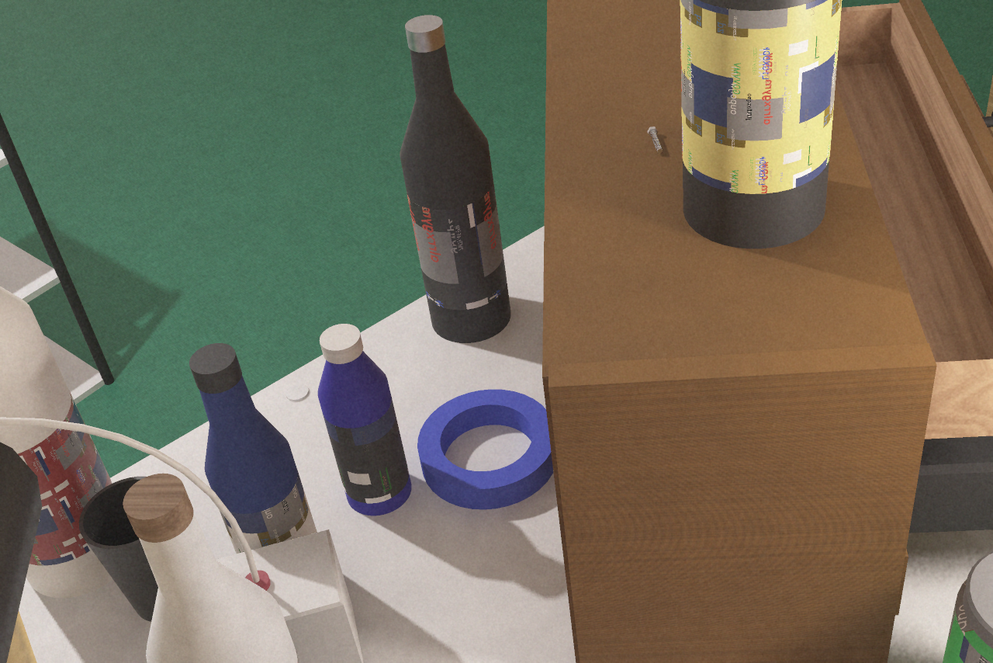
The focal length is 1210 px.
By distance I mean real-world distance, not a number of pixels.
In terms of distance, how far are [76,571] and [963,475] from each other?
64.0cm

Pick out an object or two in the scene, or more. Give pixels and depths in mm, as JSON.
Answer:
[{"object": "bottle", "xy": [451, 199], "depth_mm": 1013}]

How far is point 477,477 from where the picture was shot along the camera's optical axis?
3.127ft

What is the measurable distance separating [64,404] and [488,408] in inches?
13.37

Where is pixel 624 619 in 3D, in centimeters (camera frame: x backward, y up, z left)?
(-78.9, -18.8, -8.3)

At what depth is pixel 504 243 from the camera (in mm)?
2578

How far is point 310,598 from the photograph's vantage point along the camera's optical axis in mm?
799

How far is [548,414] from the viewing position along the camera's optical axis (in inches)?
26.89

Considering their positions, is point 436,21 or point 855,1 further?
point 855,1

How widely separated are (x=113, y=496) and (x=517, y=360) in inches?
14.70

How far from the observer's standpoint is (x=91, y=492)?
0.901 m

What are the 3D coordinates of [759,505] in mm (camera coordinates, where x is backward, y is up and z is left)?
(-712, -102, -155)

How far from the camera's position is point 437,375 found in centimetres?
108.7

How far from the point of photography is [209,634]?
2.051ft

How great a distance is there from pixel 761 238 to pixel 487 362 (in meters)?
0.412

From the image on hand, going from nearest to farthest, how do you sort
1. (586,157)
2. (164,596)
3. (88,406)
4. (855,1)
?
(164,596), (586,157), (88,406), (855,1)

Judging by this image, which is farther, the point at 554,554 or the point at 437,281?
the point at 437,281

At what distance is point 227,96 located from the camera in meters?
3.222
